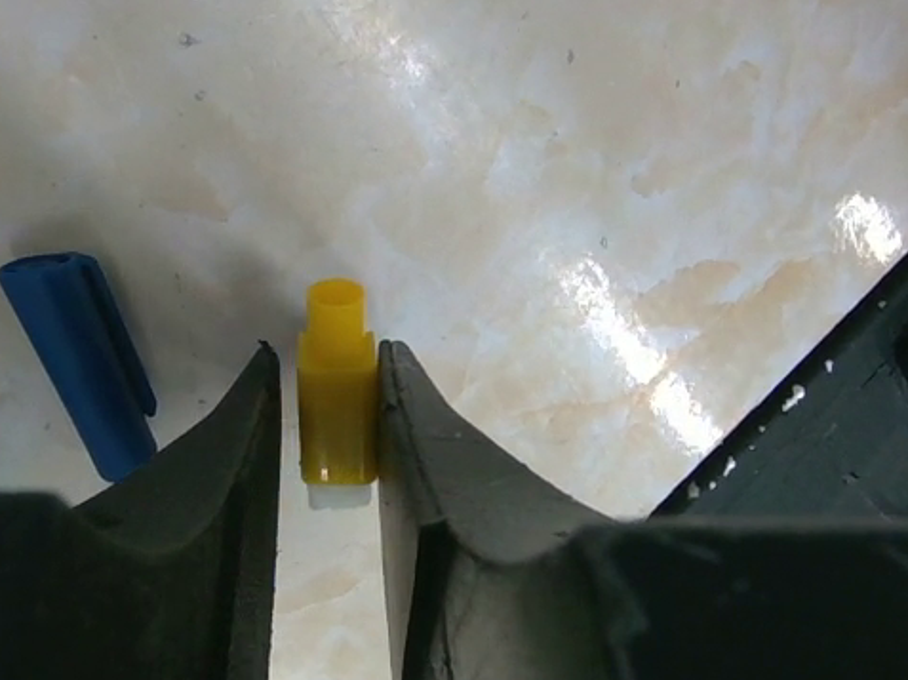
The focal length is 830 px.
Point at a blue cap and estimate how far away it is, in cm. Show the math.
Position in the image: (56, 284)
Endpoints: (51, 379), (130, 337)
Apparent size = √((130 − 51)² + (379 − 337)²) = 89 px
Actual size ≈ 1.4 cm
Distance = focal length × actual size / apparent size = 830 × 1.4 / 89 = 13.1 cm
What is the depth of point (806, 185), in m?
0.18
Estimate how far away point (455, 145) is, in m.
0.15
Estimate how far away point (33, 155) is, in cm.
12.8
